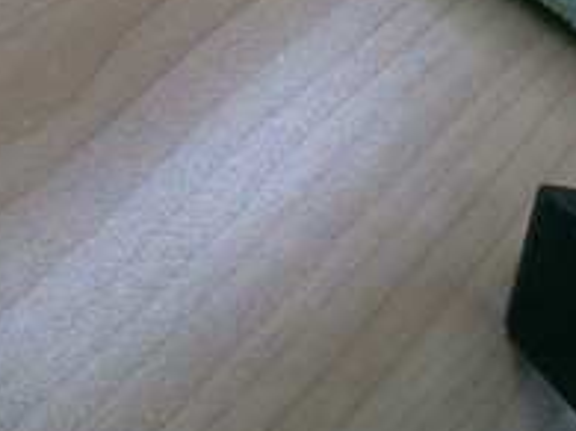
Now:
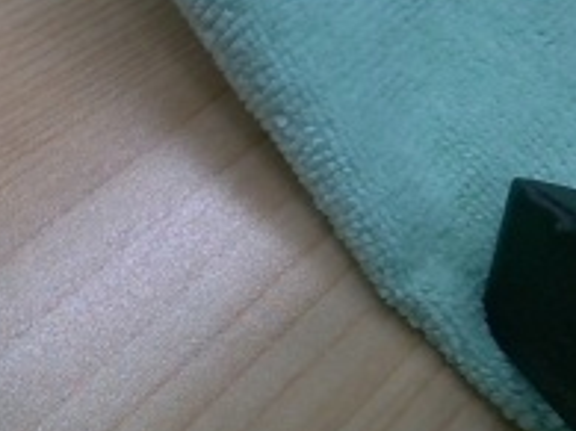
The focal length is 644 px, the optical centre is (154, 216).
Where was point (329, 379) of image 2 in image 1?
[460, 69]
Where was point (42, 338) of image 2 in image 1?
[220, 41]
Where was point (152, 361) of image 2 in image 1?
[312, 57]
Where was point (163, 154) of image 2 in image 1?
out of view
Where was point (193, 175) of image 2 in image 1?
out of view
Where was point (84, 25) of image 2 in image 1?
out of view
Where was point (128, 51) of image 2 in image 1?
out of view
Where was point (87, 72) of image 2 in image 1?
out of view
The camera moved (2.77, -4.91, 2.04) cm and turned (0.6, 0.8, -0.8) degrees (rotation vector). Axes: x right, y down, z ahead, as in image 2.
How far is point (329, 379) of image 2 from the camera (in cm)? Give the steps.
Same point in image 1: (460, 69)
Lens distortion: small
Without the rotation = (460, 69) rotated by (-0.6, -0.8, 0.8) degrees = (450, 81)
Parallax in y = 81 − 379 = -298 px
Pixels from centre = 81 − 216 = -135 px
Depth = (focal length × move down − pixels from centre × move ahead) ÷ parallax = (644 × (-4.91) − (-135) × 2.04) ÷ (-298) = (-3162.04 − (-275.4)) ÷ (-298) = -2886.64 ÷ (-298) = 9.7 cm
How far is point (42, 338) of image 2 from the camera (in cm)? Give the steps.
Same point in image 1: (220, 41)
Lens distortion: small
Without the rotation = (220, 41) rotated by (-0.6, -0.8, 0.8) degrees = (213, 49)
Parallax in y = 49 − 338 = -289 px
Pixels from centre = 49 − 216 = -167 px
Depth = (focal length × move down − pixels from centre × move ahead) ÷ parallax = (644 × (-4.91) − (-167) × 2.04) ÷ (-289) = (-3162.04 − (-340.68)) ÷ (-289) = -2821.36 ÷ (-289) = 9.8 cm
